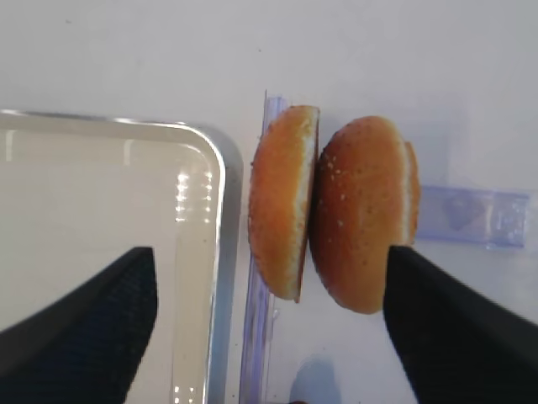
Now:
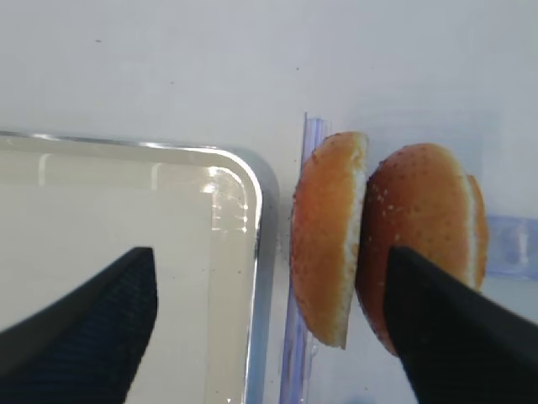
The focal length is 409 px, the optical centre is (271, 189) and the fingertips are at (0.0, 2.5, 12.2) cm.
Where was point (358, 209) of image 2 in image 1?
[307, 171]
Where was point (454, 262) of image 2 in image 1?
[390, 215]
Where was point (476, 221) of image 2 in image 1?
[410, 181]
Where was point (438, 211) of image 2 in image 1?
[377, 172]
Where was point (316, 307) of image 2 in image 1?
[270, 261]
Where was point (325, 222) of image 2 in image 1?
[277, 183]
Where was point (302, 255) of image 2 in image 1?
[257, 214]
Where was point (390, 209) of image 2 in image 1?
[337, 173]
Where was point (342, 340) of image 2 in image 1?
[295, 293]
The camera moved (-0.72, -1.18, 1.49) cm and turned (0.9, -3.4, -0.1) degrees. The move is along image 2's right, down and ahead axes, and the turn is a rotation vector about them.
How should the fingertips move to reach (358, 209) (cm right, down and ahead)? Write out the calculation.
Match in image 1: (307, 171)
Lens distortion: small
With the camera's turn undone = (307, 171) rotated by (-0.9, 3.4, 0.1) degrees = (332, 177)
Disparity in y = 177 − 209 = -32 px
Pixels from centre = 177 − 189 = -12 px
Depth = (focal length × move down − pixels from centre × move ahead) / disparity = (409 × (-1.18) − (-12) × 1.49) / (-32) = (-482.62 − (-17.88)) / (-32) = -464.74 / (-32) = 14.5 cm
Right of the camera = (x − centre x) × depth / focal length = (358 − 271) × 14.5 / 409 = 3.1 cm
Down from the camera = (y − centre y) × depth / focal length = (209 − 189) × 14.5 / 409 = 0.7 cm
Offset = (right, down, depth) − fingertips = (3.1, 0.7, 14.5) − (0.0, 2.5, 12.2) = (3.1, -1.8, 2.3) cm
Between the fingers? no
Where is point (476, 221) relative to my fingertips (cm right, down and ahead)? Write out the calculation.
Match in image 1: (410, 181)
Lens distortion: small
With the camera's turn undone = (410, 181) rotated by (-0.9, 3.4, 0.1) degrees = (438, 188)
Disparity in x = 438 − 476 = -38 px
Pixels from centre = 438 − 271 = 167 px
Depth = (focal length × move right − pixels from centre × move ahead) / disparity = (409 × (-0.72) − 167 × 1.49) / (-38) = (-294.48 − 248.83) / (-38) = -543.31 / (-38) = 14.3 cm
Right of the camera = (x − centre x) × depth / focal length = (476 − 271) × 14.3 / 409 = 7.2 cm
Down from the camera = (y − centre y) × depth / focal length = (221 − 189) × 14.3 / 409 = 1.1 cm
Offset = (right, down, depth) − fingertips = (7.2, 1.1, 14.3) − (0.0, 2.5, 12.2) = (7.2, -1.4, 2.1) cm
Between the fingers? no
